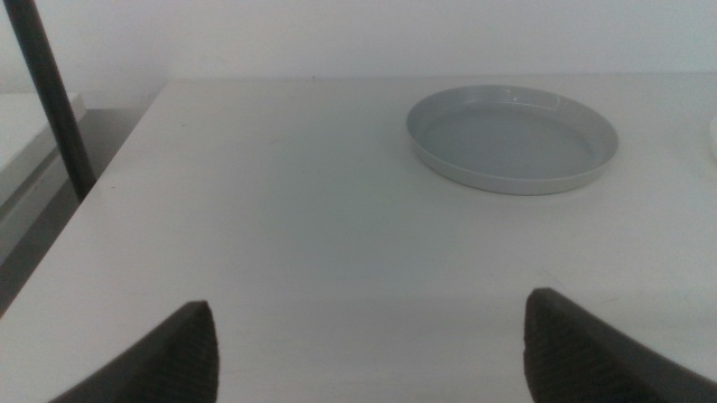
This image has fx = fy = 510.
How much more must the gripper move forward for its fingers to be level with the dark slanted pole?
30.3 centimetres.
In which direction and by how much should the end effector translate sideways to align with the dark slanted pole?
24.4 centimetres to the left.
